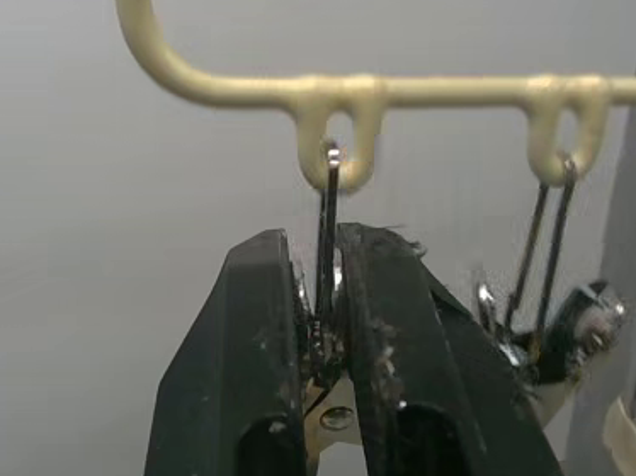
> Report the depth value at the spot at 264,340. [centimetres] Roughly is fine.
7 centimetres
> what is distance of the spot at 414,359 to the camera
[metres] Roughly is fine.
0.07 metres
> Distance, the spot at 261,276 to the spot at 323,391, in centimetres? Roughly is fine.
2 centimetres
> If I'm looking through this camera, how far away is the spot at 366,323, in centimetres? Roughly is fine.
8 centimetres
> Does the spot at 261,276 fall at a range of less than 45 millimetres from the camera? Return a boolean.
False
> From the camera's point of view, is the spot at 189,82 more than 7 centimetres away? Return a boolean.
True
